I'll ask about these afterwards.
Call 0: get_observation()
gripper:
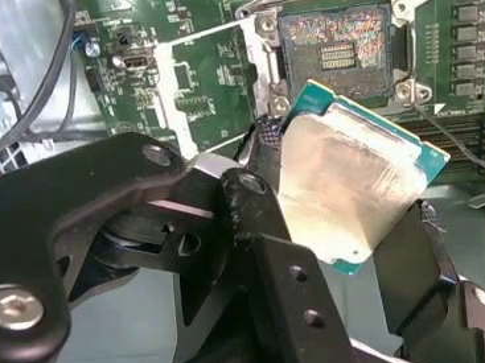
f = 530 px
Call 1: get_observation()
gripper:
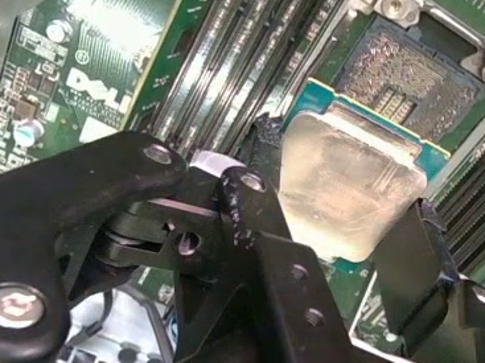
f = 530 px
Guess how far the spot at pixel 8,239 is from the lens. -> 7.2 cm
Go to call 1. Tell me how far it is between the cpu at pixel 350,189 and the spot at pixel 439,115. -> 7.5 cm
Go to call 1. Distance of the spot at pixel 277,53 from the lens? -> 19.5 cm
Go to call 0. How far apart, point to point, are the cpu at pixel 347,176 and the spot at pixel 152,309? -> 17.2 cm
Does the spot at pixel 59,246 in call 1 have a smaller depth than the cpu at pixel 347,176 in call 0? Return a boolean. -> true
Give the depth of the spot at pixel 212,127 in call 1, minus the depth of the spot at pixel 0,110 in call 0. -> -3.9 cm
